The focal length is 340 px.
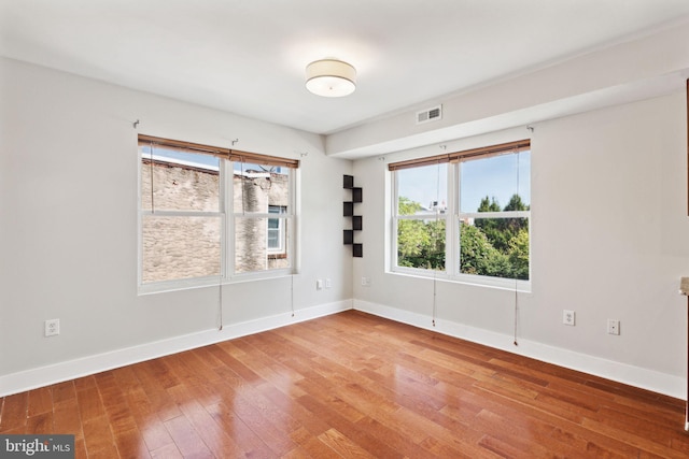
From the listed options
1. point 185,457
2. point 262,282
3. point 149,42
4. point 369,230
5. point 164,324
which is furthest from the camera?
point 369,230

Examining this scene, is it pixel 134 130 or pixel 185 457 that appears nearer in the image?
pixel 185 457

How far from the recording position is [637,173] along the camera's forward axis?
259cm

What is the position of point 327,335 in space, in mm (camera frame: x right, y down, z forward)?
(-187, 1196, 3760)

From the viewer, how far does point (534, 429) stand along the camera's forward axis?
80.7 inches

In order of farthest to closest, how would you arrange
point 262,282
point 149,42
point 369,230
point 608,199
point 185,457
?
point 369,230
point 262,282
point 608,199
point 149,42
point 185,457

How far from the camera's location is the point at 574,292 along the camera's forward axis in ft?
9.60

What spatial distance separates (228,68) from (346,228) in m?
2.75

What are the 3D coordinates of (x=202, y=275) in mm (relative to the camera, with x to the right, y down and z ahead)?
(-1524, 498, 3607)

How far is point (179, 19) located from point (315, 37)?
0.83 meters

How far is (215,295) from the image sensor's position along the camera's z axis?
3.60 metres

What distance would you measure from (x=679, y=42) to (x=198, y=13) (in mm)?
2903

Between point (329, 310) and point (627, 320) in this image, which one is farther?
point (329, 310)

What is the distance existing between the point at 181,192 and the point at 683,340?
441 centimetres

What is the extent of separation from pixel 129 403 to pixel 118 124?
90.8 inches

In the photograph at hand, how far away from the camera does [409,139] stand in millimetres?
3697

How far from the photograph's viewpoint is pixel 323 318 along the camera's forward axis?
443 centimetres

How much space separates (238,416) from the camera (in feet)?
7.24

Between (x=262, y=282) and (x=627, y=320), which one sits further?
(x=262, y=282)

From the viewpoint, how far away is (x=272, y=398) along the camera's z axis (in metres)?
2.43

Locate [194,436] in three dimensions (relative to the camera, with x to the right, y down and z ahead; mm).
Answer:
(-891, 1232, 1987)

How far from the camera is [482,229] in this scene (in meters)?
3.66

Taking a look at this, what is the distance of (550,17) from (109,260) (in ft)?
12.3
